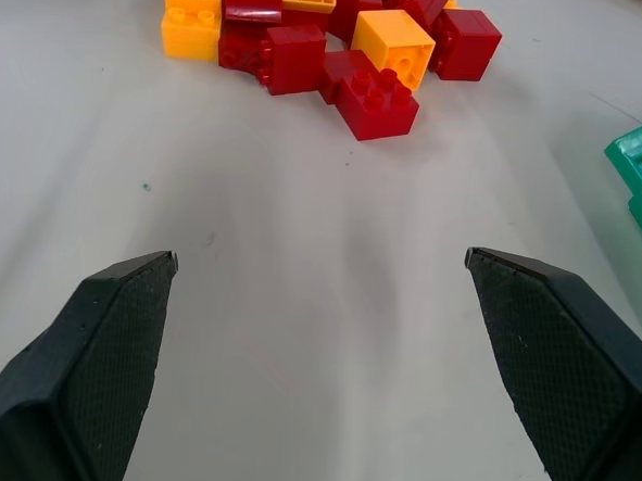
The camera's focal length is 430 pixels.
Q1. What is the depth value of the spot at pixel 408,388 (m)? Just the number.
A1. 0.145

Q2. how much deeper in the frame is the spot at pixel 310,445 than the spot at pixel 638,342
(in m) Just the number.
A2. 0.066

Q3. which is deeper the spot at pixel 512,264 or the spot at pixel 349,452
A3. spot at pixel 349,452

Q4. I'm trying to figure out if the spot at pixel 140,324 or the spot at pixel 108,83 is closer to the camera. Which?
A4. spot at pixel 140,324

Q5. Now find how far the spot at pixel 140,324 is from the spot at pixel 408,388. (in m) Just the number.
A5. 0.098

